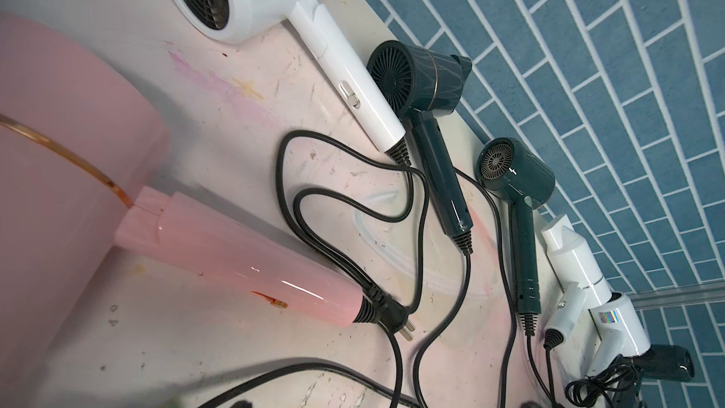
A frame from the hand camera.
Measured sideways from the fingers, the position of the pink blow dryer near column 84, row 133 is 11 centimetres left.
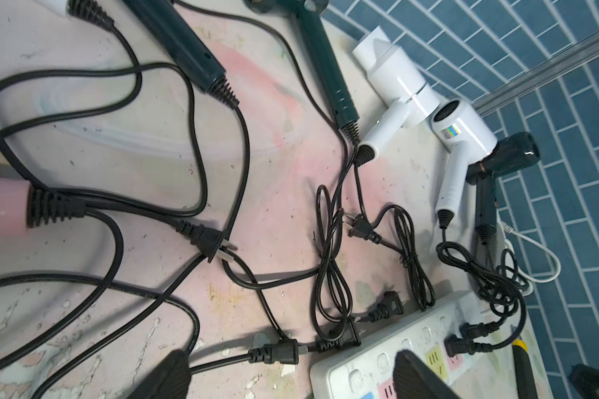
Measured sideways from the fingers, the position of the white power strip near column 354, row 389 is 5 centimetres right.
